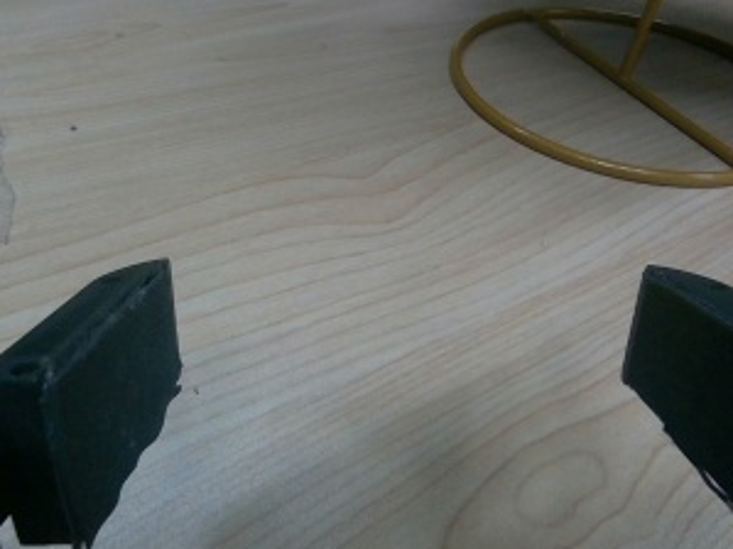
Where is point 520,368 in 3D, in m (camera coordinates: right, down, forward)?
(0.042, 0.026, 0.147)

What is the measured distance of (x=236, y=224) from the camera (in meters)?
0.182

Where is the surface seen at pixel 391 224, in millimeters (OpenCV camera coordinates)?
(8, -17, 185)

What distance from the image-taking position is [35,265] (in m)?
0.164

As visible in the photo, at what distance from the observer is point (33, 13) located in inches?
11.74

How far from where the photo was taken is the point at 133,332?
3.12 inches

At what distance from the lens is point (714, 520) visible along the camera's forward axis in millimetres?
121

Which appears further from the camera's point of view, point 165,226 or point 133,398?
point 165,226

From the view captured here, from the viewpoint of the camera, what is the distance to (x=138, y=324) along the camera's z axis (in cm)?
8.1

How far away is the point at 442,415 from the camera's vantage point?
13.6cm

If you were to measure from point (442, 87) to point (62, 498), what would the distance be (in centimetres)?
23.7

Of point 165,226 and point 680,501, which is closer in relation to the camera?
point 680,501

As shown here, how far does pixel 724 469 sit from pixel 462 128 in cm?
18.0

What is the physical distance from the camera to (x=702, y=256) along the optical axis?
181mm

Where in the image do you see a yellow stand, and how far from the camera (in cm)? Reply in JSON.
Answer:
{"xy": [628, 94], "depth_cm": 25.9}

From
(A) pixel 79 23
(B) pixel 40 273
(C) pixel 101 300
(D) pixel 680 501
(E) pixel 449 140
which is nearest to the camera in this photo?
(C) pixel 101 300

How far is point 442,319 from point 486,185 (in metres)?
0.070

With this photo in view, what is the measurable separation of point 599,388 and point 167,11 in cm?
30.5
